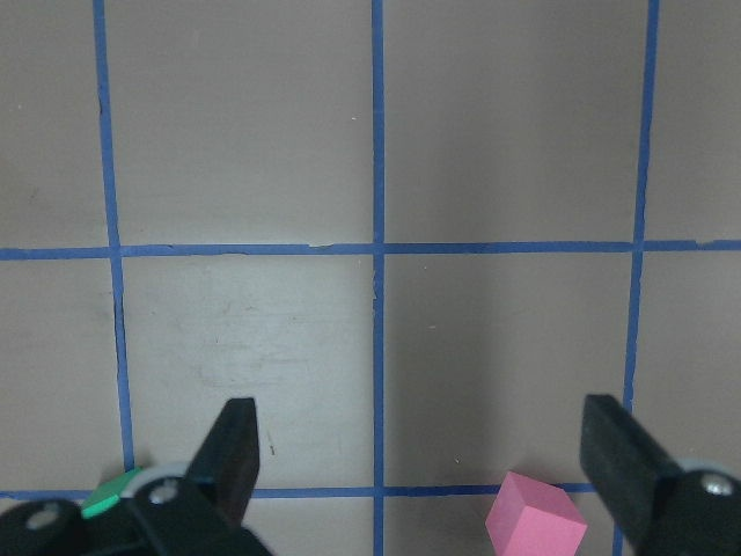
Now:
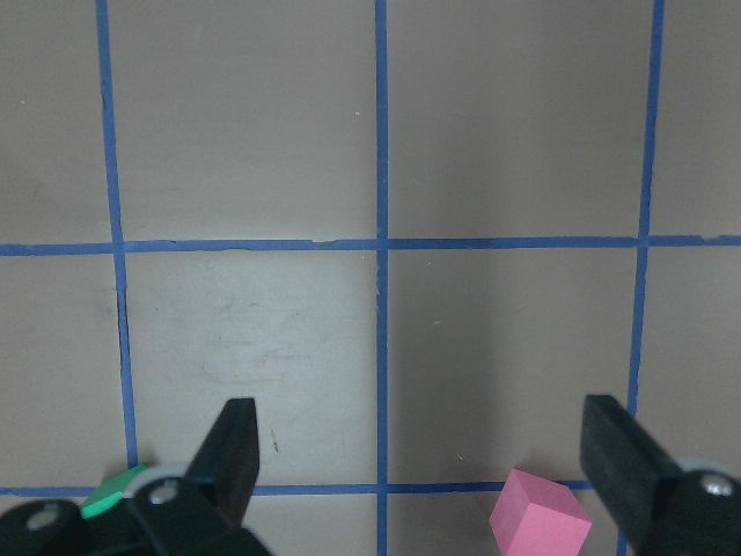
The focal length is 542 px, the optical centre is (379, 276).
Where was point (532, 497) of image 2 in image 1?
[527, 500]
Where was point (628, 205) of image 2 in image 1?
[623, 210]
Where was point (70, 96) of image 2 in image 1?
[66, 101]
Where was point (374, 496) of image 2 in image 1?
[371, 499]
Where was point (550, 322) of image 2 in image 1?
[546, 326]
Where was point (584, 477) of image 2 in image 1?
[582, 479]
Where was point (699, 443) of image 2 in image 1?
[694, 446]
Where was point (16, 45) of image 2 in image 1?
[13, 50]
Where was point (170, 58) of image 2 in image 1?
[167, 63]
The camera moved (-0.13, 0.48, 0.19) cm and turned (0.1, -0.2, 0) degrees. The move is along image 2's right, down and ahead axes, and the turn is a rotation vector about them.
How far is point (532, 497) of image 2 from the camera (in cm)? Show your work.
Match in image 1: (527, 500)
Lens distortion: small
With the camera's turn undone = (527, 500) rotated by (-0.1, 0.2, 0) degrees = (529, 501)
Parallax in y = 501 − 497 = 4 px, too small to triangulate
Depth by eye ≈ 47.9 cm
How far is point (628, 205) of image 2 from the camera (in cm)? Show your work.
Match in image 1: (623, 210)
Lens distortion: small
With the camera's turn undone = (623, 210) rotated by (-0.1, 0.2, 0) degrees = (625, 211)
Parallax in y = 211 − 205 = 6 px, too small to triangulate
Depth by eye ≈ 49.1 cm
